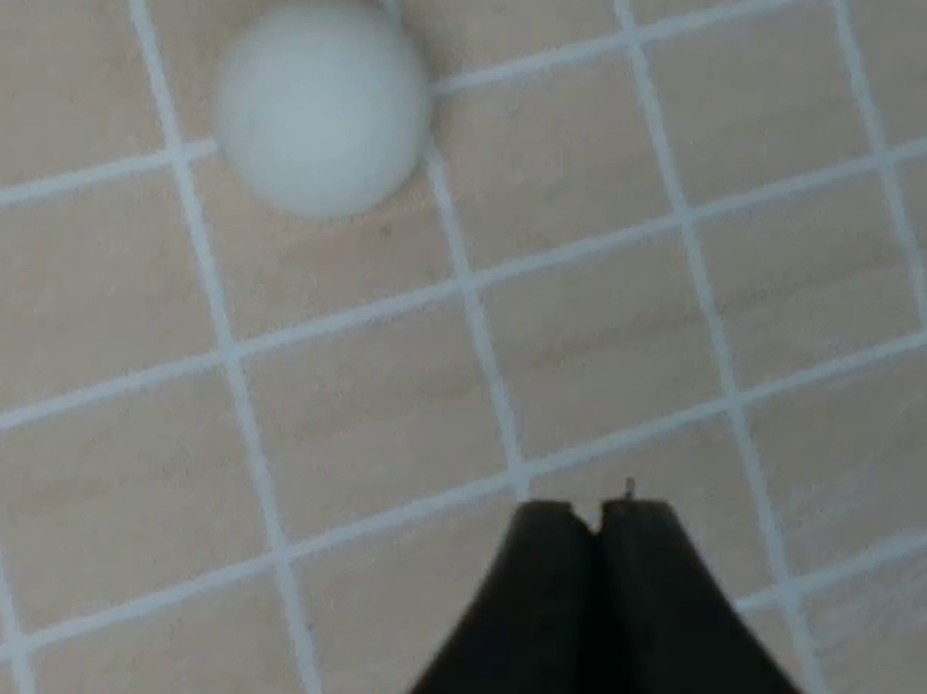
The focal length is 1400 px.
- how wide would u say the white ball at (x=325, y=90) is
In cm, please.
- 4 centimetres
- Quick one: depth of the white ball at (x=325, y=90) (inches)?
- 10 inches
